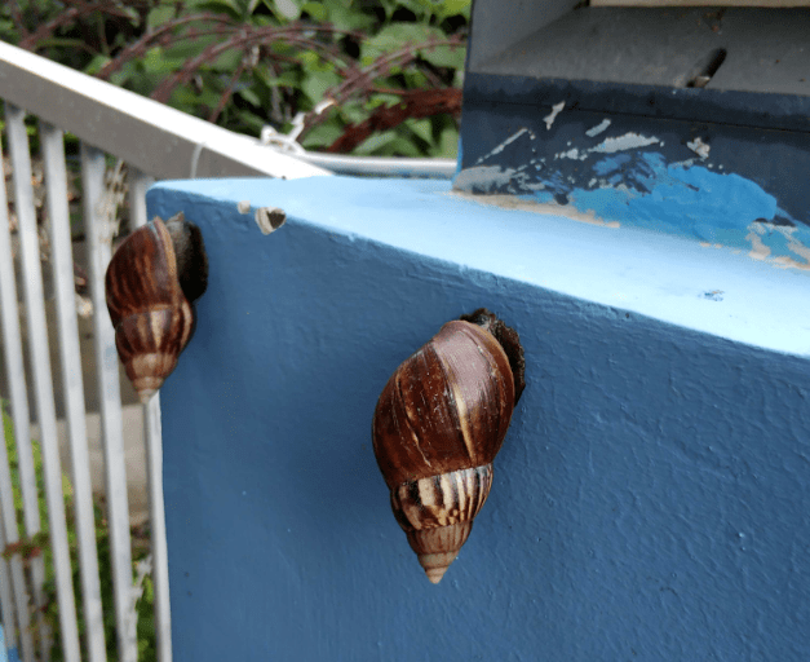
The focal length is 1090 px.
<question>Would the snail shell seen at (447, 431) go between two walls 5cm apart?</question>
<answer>Yes</answer>
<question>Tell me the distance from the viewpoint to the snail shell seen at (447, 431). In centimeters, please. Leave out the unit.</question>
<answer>32.4</answer>
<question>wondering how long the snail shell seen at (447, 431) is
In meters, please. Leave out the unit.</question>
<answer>0.083</answer>
